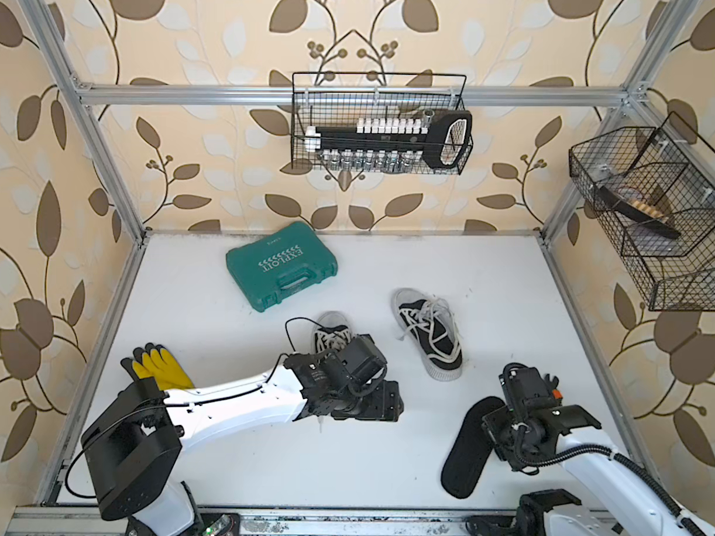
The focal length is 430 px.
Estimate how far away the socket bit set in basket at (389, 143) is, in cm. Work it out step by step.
True size ≈ 10.6 cm
Endpoints: (389, 117), (389, 169)
Apparent size = 169 - 117 = 52 px
Depth = focal length · true size / apparent size = 430 · 10.6 / 52 = 87.7 cm
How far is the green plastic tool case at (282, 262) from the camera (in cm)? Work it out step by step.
True size ≈ 24.9 cm
Endpoints: (241, 282), (324, 241)
Apparent size = √((324 - 241)² + (282 - 241)²) = 93 px
Depth = focal length · true size / apparent size = 430 · 24.9 / 93 = 115.1 cm
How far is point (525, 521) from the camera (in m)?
0.667
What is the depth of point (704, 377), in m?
0.769
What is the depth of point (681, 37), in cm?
81.9
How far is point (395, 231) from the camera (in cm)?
124.5
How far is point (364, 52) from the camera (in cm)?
88.0
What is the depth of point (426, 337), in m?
0.938
